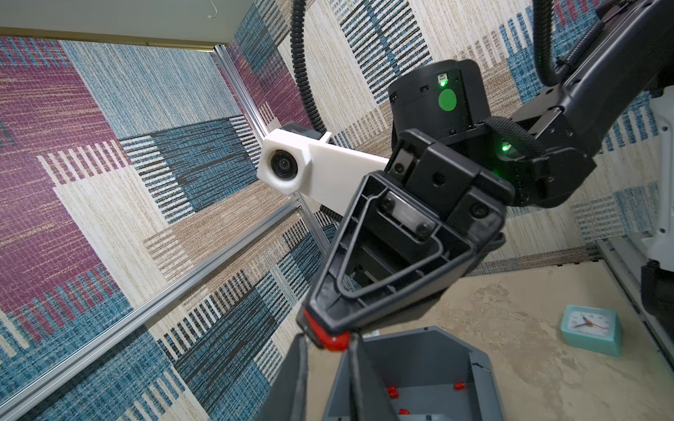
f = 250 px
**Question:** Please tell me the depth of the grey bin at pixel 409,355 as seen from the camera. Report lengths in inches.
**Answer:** Approx. 18.9 inches.

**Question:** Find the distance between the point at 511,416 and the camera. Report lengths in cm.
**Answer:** Approx. 38.3 centimetres.

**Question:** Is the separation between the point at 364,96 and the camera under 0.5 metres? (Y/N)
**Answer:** N.

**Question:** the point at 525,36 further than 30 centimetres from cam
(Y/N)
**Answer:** Y.

